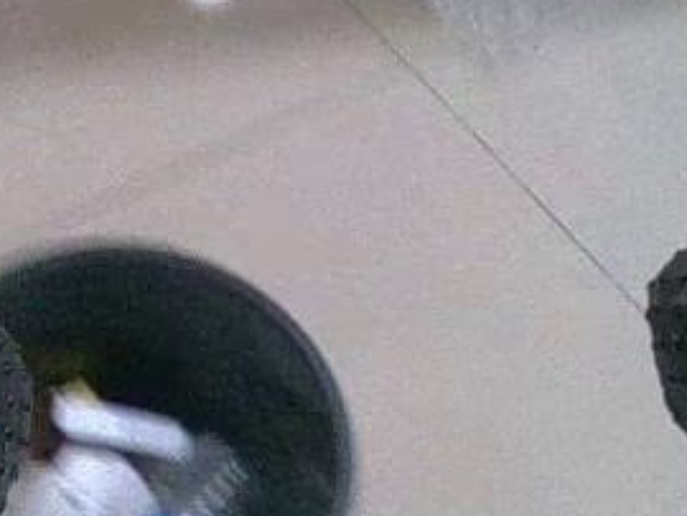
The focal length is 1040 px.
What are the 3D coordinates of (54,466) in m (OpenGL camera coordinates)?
(-0.177, -0.128, -0.617)

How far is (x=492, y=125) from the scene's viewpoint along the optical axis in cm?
108.4

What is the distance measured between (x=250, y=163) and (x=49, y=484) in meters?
0.435

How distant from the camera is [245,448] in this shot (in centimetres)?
66.4

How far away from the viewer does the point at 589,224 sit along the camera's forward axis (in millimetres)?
1049

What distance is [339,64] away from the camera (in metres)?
1.070

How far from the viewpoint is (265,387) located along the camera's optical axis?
25.10 inches

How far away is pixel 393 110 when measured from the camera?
3.472ft

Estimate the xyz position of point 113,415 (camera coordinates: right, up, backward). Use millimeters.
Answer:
(-144, -99, -634)

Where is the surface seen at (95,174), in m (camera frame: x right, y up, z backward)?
(-0.224, 0.075, -0.918)

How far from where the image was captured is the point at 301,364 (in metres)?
0.604

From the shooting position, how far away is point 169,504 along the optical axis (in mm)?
638

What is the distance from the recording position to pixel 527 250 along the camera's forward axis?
1010 millimetres
